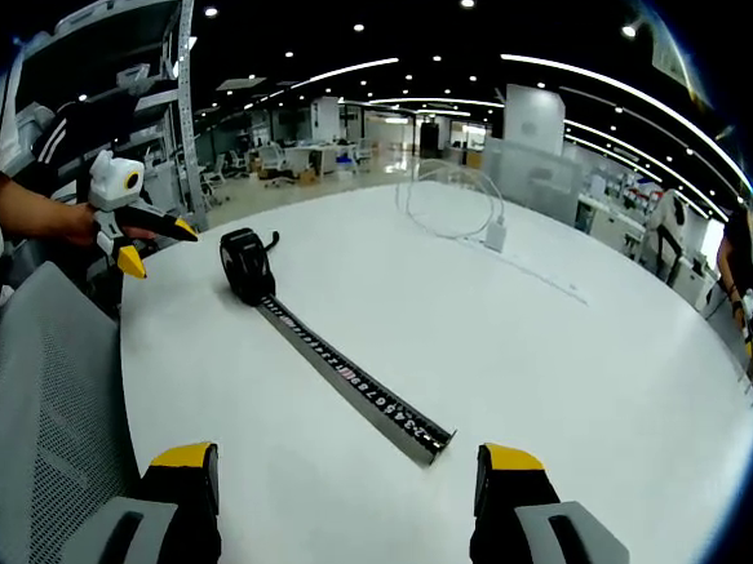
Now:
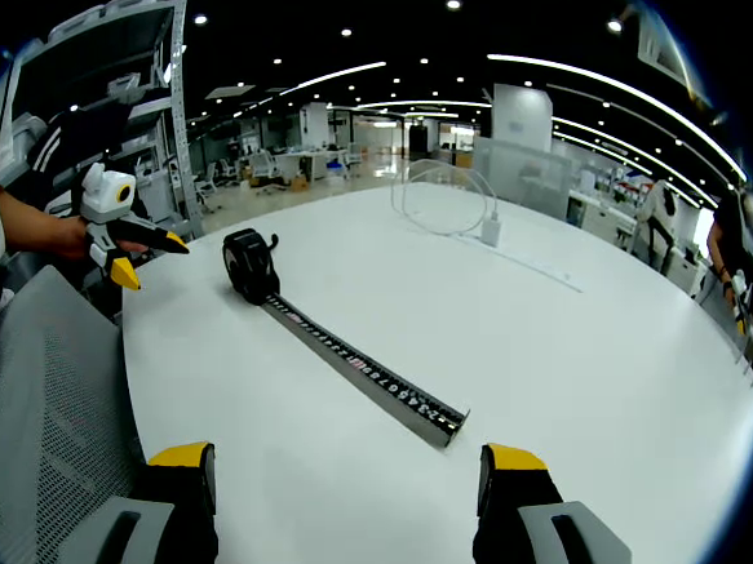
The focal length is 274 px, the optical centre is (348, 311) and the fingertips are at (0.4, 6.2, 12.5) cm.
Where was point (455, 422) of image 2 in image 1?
[440, 441]
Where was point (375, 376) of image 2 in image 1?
[363, 387]
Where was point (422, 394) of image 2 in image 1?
[410, 409]
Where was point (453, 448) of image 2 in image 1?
[438, 466]
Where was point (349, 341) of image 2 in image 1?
[339, 349]
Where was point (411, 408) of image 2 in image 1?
[397, 423]
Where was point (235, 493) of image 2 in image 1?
[235, 494]
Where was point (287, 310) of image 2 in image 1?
[281, 313]
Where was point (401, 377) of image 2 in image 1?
[389, 390]
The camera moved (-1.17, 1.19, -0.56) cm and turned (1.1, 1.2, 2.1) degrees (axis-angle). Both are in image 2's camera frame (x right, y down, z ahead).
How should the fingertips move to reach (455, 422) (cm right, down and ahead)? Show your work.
Match in image 1: (440, 441)
Lens distortion: too large to triangulate
Depth by eye ≈ 17.3 cm
Right of the camera ≈ 7.6 cm
Down from the camera ≈ 7.9 cm
Offset = (right, down, depth) - fingertips = (7.6, 7.9, 17.3) - (0.4, 6.2, 12.5) = (7.2, 1.7, 4.8) cm
Is that point where the fingertips would close? no
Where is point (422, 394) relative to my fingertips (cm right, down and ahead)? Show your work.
Match in image 1: (410, 409)
Lens distortion: too large to triangulate
Depth by eye ≈ 19.9 cm
Right of the camera ≈ 5.7 cm
Down from the camera ≈ 6.4 cm
Offset = (right, down, depth) - fingertips = (5.7, 6.4, 19.9) - (0.4, 6.2, 12.5) = (5.3, 0.2, 7.4) cm
Is that point where the fingertips would close? no
